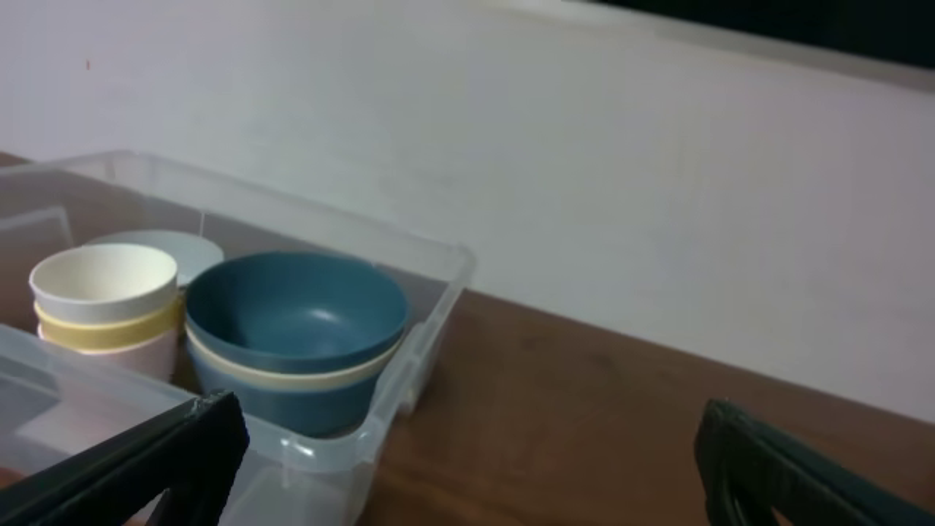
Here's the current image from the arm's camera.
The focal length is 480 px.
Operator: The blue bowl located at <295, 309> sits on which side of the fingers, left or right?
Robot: Left.
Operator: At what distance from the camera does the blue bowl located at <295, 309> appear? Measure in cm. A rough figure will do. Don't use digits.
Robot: Forty-four centimetres.
